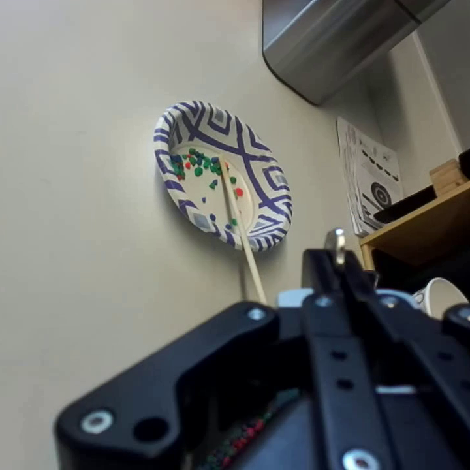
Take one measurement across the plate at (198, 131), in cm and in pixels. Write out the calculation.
Physical size ≈ 14.5 cm
Opposite edges: (165, 111), (279, 242)
Size in pixels = √((279 - 165)² + (242 - 111)²) = 174 px
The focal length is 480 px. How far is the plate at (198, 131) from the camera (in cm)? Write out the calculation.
Depth = focal length · physical size / size in pixels = 480 · 14.5 / 174 = 40.0 cm
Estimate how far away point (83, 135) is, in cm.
37.2
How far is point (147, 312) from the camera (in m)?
0.34
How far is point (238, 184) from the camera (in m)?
0.47
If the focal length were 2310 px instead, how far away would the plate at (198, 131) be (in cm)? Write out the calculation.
Depth = focal length · physical size / size in pixels = 2310 · 14.5 / 174 = 192.5 cm
